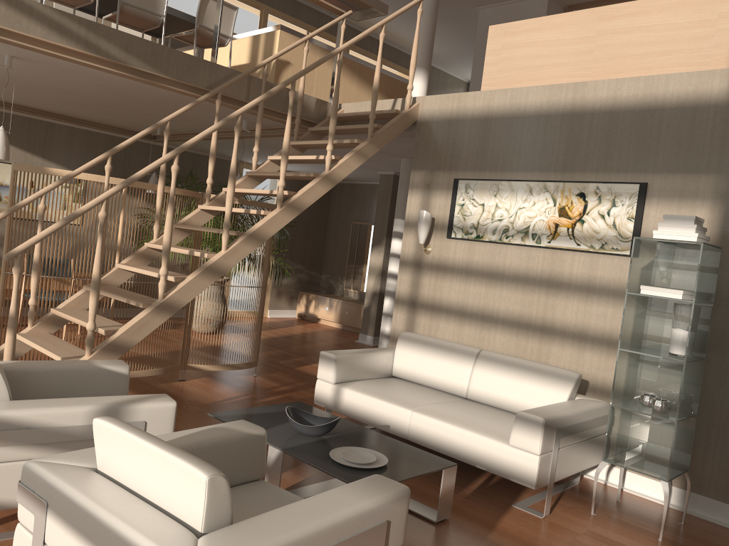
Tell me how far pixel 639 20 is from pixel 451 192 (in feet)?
5.91

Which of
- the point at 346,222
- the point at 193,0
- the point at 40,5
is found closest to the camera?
the point at 40,5

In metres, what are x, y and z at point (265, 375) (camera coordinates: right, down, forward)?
(-0.96, 0.99, 6.12)

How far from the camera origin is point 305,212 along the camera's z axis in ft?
34.9

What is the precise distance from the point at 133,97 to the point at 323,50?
2374 millimetres

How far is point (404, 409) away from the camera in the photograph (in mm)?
3981

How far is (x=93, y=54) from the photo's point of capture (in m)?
4.47

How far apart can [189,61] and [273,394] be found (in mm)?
2821

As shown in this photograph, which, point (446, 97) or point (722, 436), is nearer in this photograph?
point (722, 436)

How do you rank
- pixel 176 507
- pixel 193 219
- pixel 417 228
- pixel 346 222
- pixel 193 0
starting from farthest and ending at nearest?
1. pixel 346 222
2. pixel 193 0
3. pixel 417 228
4. pixel 193 219
5. pixel 176 507

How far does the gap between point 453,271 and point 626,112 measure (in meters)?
1.73

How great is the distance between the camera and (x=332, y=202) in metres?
11.0

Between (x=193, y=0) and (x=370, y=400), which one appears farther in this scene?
(x=193, y=0)

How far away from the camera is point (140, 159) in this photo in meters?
8.44

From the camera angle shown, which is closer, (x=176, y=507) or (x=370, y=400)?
(x=176, y=507)

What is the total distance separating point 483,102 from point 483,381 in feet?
7.27

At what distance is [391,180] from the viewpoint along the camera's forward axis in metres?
8.63

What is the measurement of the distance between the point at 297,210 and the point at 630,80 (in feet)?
8.02

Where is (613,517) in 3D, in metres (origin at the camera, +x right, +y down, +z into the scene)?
(1.42, 1.40, 3.59)

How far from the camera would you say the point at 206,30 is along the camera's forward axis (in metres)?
5.92

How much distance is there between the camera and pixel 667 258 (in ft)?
12.3

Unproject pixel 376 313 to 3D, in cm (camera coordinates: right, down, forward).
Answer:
(17, 55, 871)

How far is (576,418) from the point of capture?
3610 millimetres
